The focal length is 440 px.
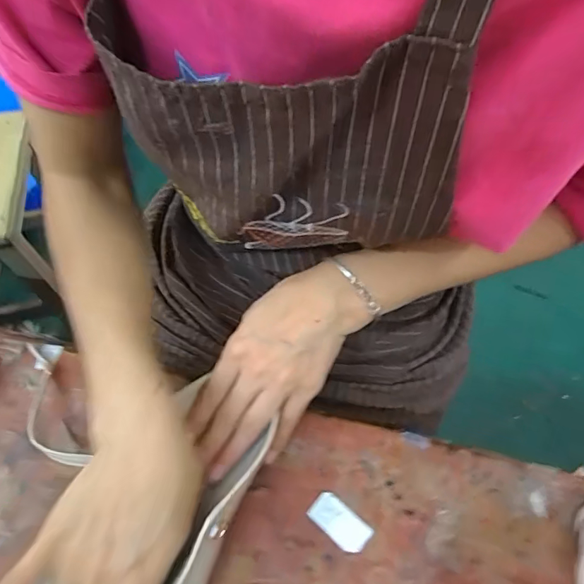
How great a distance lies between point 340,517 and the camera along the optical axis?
0.31 meters

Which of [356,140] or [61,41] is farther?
[61,41]

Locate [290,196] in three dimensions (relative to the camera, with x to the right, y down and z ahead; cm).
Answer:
(-0.1, -5.7, 26.2)

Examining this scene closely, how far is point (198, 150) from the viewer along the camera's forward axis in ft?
0.75

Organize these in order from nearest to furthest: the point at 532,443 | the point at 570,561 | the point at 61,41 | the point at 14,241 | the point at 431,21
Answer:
the point at 431,21 < the point at 61,41 < the point at 570,561 < the point at 14,241 < the point at 532,443

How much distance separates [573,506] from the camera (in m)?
0.30

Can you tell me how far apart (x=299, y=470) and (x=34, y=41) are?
0.32 meters

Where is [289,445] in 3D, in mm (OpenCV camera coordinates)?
(-2, 116, 332)

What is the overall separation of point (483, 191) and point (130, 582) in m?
0.29

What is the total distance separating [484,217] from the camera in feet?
0.81

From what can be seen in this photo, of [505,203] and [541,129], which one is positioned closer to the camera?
[541,129]

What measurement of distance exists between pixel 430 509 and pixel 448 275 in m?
0.17

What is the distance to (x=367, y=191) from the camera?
246 mm

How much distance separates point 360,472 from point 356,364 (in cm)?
11.5

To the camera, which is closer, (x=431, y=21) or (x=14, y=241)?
(x=431, y=21)

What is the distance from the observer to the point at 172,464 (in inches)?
10.43

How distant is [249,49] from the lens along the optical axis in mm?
208

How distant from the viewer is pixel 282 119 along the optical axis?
0.20 m

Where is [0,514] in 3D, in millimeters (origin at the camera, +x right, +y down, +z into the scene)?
(-202, 154, 307)

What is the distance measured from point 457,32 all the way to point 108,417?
268 mm

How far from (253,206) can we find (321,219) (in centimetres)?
4.5

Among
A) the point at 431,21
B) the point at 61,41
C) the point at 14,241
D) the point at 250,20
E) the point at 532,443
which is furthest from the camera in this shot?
the point at 532,443

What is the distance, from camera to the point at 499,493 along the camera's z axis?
12.21 inches
